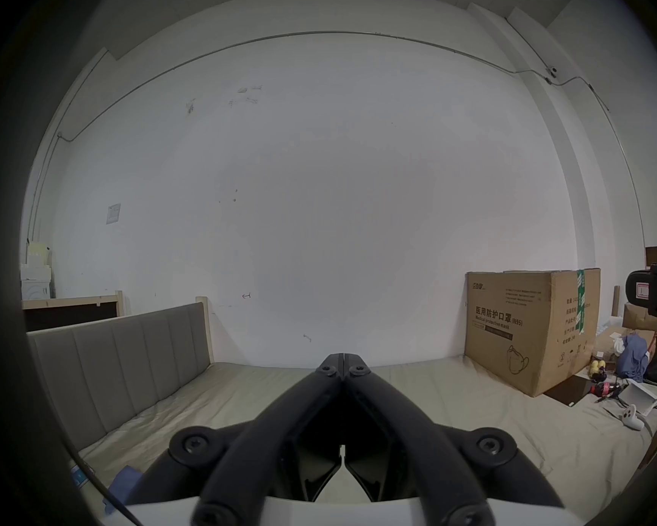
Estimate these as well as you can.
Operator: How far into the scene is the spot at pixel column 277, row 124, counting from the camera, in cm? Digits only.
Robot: 116.5
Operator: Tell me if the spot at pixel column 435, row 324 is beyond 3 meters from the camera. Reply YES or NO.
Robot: NO
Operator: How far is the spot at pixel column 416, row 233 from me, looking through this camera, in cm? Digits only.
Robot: 110.2
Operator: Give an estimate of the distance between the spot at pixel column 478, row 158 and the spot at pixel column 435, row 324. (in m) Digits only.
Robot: 1.129
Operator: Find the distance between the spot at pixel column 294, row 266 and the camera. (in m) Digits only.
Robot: 1.122
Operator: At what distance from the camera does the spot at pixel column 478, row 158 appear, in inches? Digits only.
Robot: 43.0
